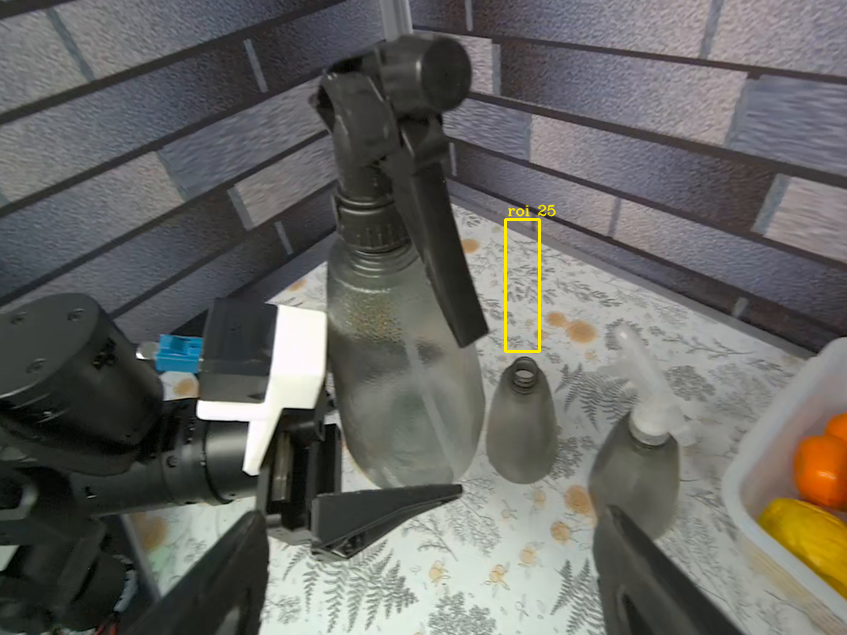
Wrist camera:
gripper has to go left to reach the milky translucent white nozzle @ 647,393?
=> no
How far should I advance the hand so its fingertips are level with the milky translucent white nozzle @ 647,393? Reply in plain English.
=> Approximately 0.206 metres.
